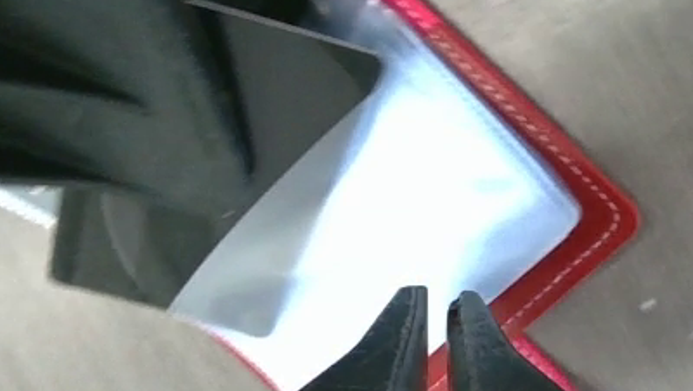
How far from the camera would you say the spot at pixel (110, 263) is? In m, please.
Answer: 0.178
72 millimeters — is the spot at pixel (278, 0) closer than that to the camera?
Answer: Nope.
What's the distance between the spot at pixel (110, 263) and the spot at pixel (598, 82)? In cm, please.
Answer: 11.5
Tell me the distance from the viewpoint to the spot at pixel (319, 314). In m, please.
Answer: 0.188
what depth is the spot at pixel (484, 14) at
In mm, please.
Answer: 147
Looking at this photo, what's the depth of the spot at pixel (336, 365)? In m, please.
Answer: 0.102
